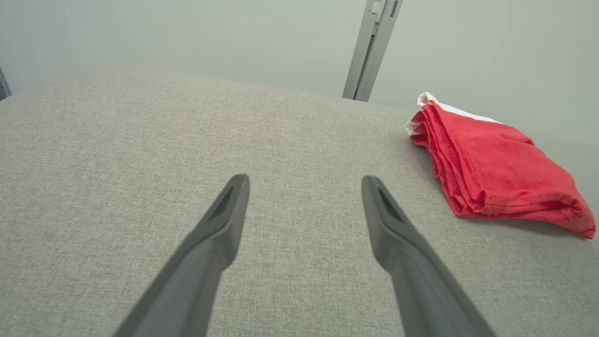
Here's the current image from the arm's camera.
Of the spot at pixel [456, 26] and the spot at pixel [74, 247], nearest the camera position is the spot at pixel [74, 247].
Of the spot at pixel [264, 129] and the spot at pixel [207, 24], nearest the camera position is the spot at pixel [264, 129].
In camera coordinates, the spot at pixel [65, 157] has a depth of 245 millimeters.
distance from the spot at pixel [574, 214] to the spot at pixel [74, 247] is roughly 403 millimeters
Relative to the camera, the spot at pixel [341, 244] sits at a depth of 219 millimeters.
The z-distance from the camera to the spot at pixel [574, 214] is 243 millimeters.
